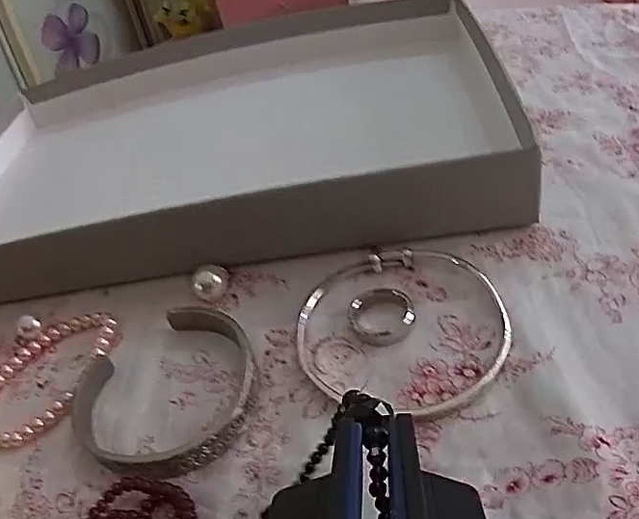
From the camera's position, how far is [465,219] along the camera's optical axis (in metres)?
0.216

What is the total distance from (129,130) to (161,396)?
8.91 inches

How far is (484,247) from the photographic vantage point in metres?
0.216

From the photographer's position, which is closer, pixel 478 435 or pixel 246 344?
pixel 478 435

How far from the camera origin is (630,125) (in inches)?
10.22

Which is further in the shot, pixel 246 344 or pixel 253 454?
pixel 246 344

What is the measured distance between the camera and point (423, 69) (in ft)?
1.113

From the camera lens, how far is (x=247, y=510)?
0.157 m

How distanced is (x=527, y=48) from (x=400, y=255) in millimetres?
211

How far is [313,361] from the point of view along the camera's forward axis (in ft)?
0.636

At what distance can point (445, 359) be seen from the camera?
0.598ft

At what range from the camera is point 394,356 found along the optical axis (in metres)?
0.188

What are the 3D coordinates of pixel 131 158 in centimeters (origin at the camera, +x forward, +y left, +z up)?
(33.8, 11.2, 6.0)

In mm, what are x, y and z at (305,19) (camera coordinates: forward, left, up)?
(374, 12, 159)

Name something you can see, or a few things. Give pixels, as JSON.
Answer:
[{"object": "thin silver bangle", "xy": [406, 350]}, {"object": "black bead bracelet", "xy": [367, 407]}]

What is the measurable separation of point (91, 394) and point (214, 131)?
18.3 centimetres

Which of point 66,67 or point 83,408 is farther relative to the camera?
point 66,67

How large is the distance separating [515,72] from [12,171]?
336 millimetres
